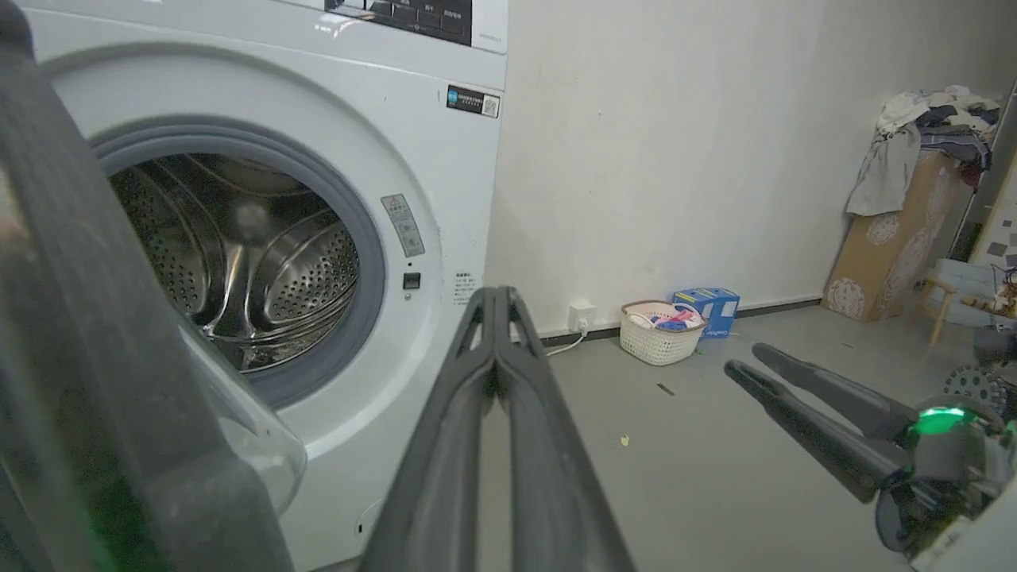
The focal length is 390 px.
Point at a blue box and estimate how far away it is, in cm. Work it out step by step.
Position in the image: (715, 300)
Edge pixels: (706, 288), (706, 337)
Apparent size = 337 - 288 = 49 px
True size ≈ 20.0 cm
Distance from the camera = focal length · true size / apparent size = 390 · 20.0 / 49 = 159.2 cm
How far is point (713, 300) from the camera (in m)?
1.53
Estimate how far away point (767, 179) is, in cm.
158.7
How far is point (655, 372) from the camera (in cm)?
128.7
